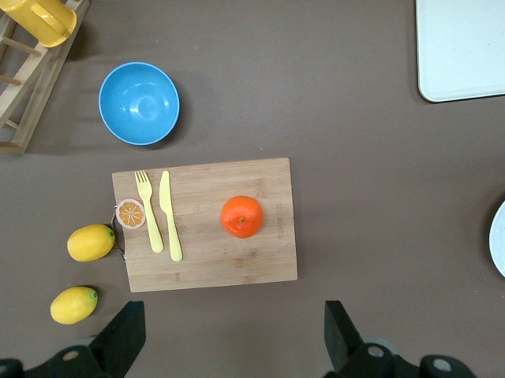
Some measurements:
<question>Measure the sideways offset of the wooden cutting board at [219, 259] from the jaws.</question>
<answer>left by 5.8cm</answer>
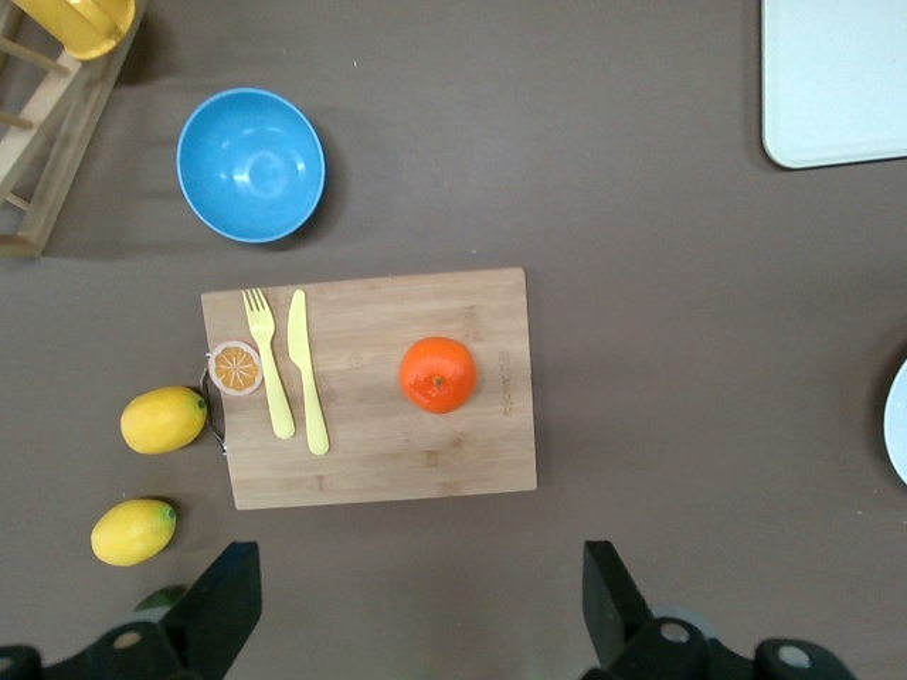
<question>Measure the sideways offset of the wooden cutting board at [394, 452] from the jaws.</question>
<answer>left by 5.8cm</answer>
